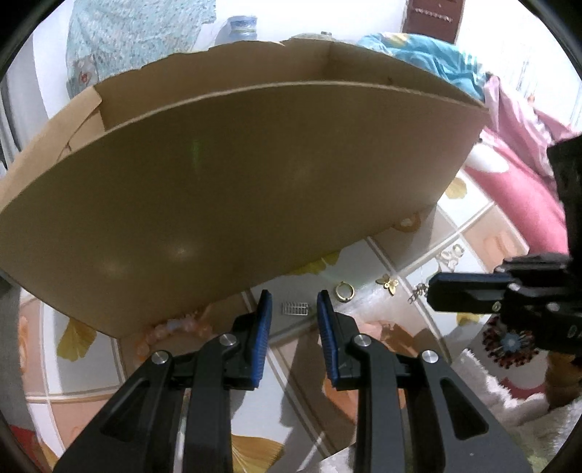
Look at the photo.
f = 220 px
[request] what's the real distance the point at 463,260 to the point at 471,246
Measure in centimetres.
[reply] 2.6cm.
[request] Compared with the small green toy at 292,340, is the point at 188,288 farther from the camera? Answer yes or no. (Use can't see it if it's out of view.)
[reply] can't see it
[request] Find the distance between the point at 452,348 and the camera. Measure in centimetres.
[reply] 11.5cm.
